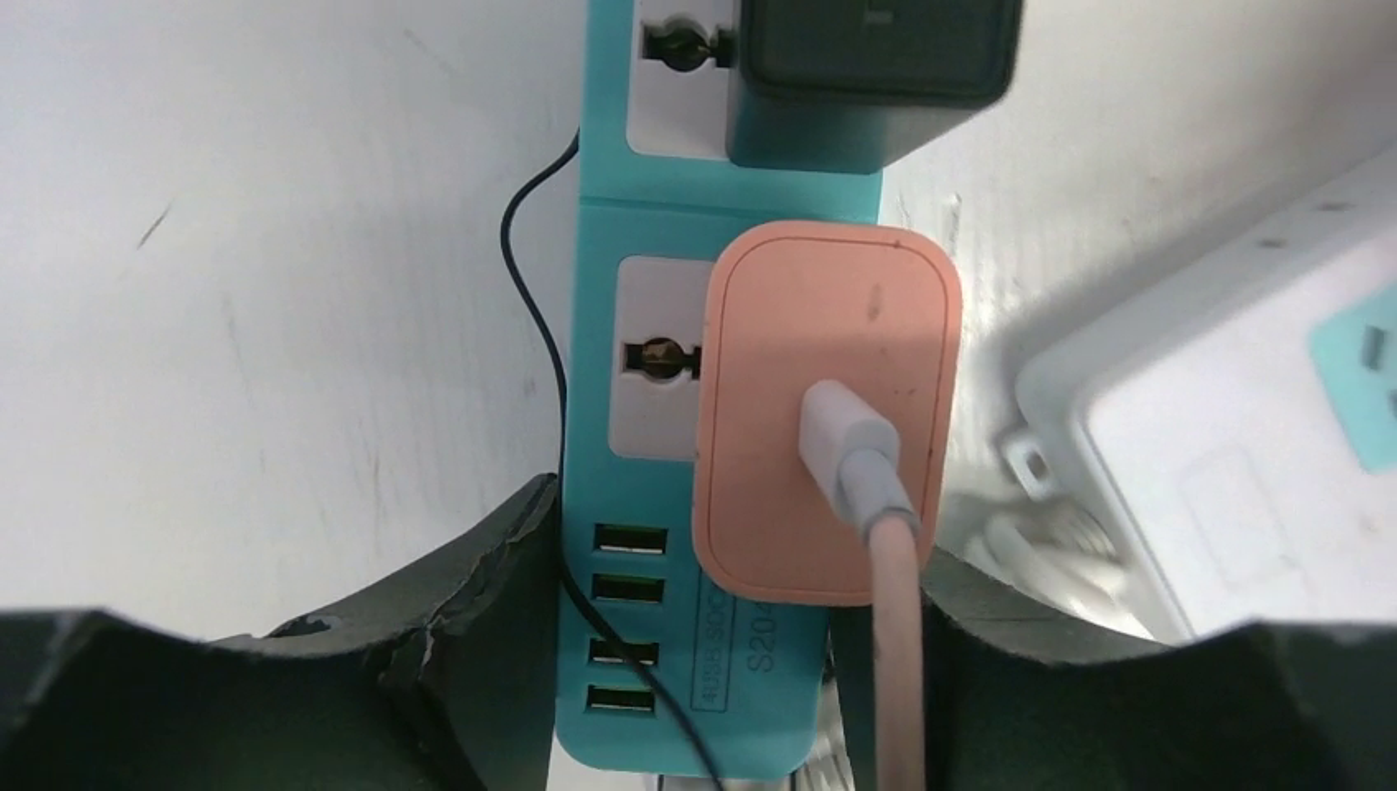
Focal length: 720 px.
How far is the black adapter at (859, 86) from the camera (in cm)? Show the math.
Physical size ≈ 3.0 cm
Edge pixels: (732, 86), (1007, 86)
Size in the image = 1007 - 732 = 275 px
Depth = focal length * physical size / size in the image = 720 * 3.0 / 275 = 7.9 cm
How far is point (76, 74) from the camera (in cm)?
16.5
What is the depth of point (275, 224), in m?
0.171
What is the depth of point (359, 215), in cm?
17.0
